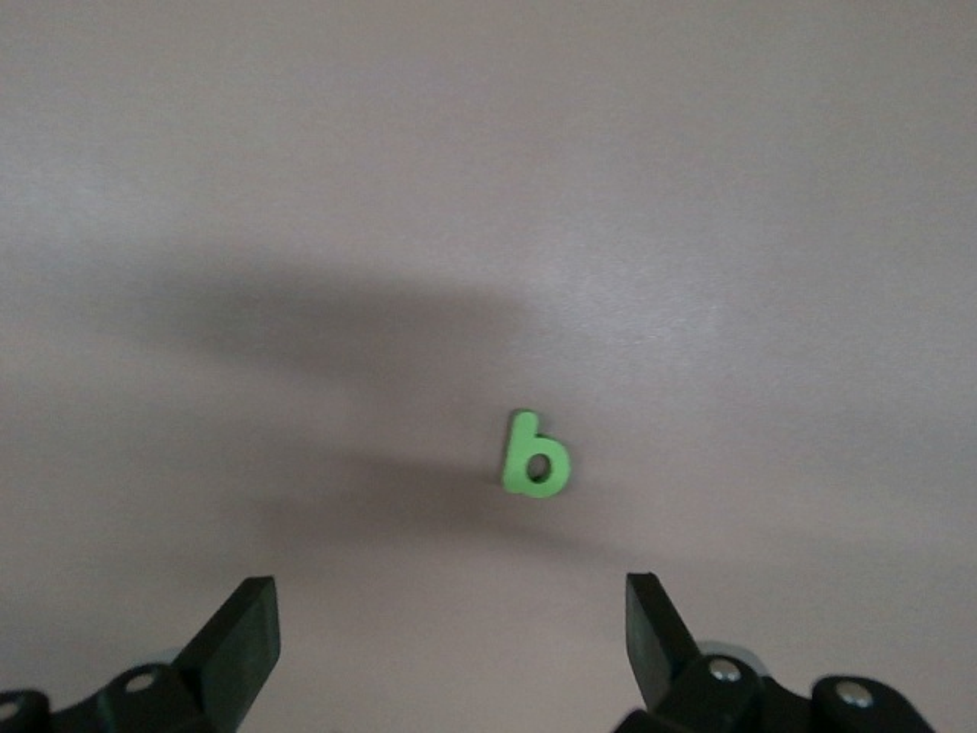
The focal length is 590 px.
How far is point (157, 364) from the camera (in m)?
0.228
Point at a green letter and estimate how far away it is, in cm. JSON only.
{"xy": [527, 443], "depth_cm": 22.6}
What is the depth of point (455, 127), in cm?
21.9
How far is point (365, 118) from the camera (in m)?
0.219
